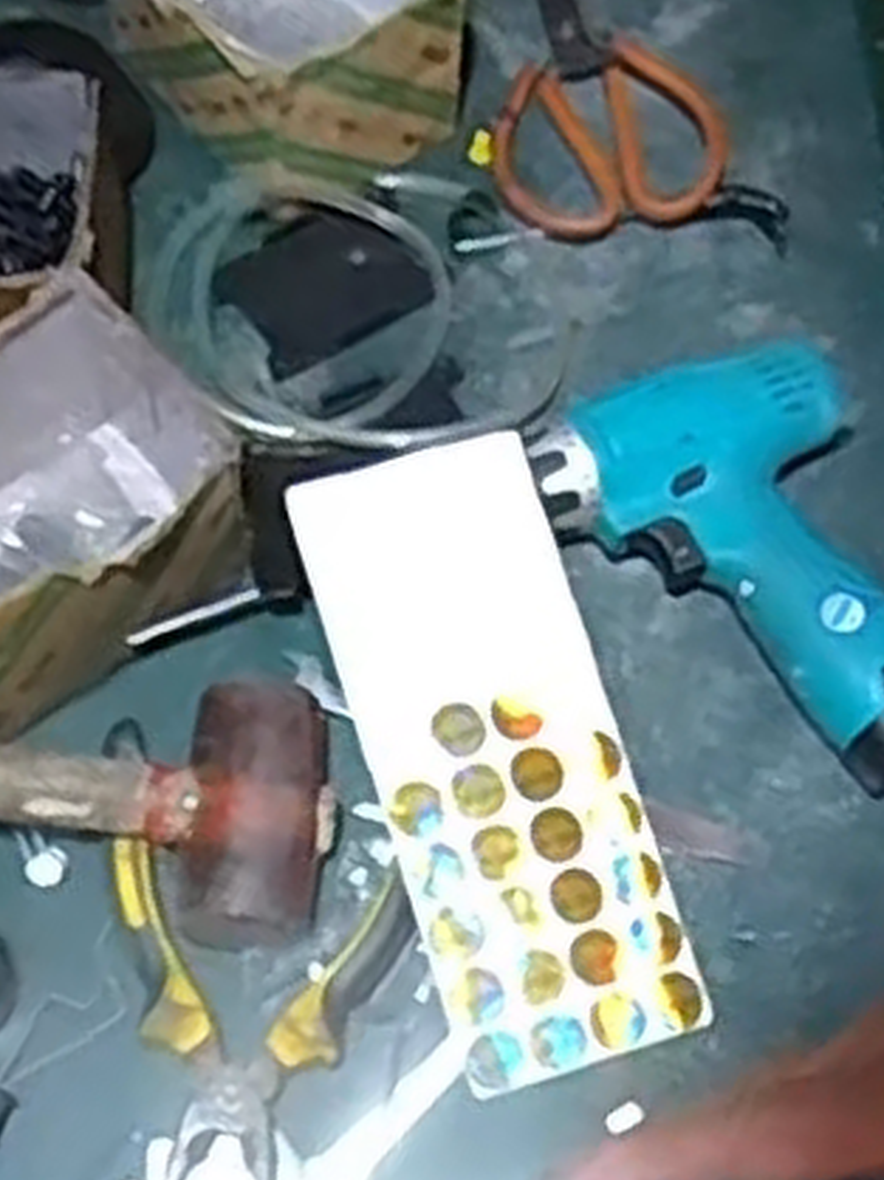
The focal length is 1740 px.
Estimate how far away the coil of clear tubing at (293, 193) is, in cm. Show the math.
Opposite edges: (158, 330), (574, 333)
True span: about 17.9 cm
Span in pixels = sqrt((574 - 158)^2 + (333 - 330)^2) = 416 px
Depth = focal length * true span / span in pixels = 1740 * 17.9 / 416 = 74.9 cm
